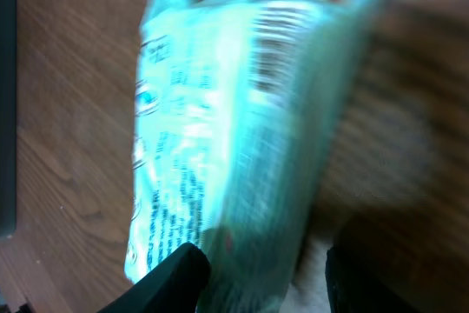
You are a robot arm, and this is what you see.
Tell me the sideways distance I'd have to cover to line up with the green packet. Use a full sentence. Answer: The left/right displacement of the green packet relative to the tool tip is 0.6 cm to the left.
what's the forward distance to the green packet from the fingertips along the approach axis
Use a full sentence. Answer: Ignoring sideways offset, the green packet is ahead of the fingertips along the approach axis by 3.2 cm.
